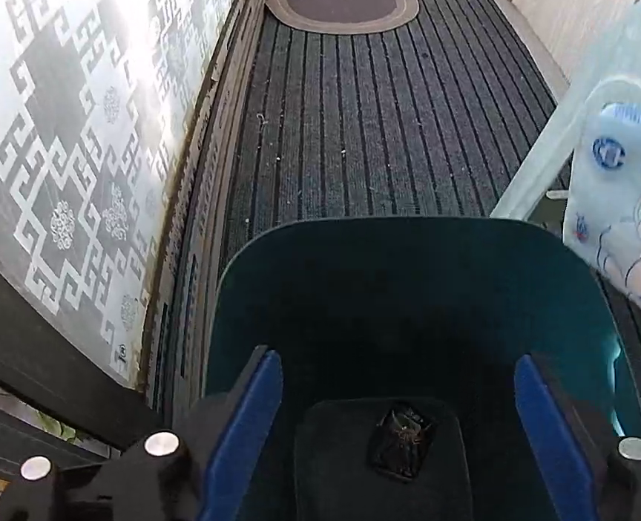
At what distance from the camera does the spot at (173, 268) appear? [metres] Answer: 0.453
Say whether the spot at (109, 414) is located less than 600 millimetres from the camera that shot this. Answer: Yes
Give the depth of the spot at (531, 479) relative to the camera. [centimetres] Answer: 30.7
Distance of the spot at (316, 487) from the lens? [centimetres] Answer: 42.4
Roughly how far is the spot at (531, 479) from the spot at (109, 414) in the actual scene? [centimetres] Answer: 32.1
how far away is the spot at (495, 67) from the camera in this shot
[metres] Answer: 0.834
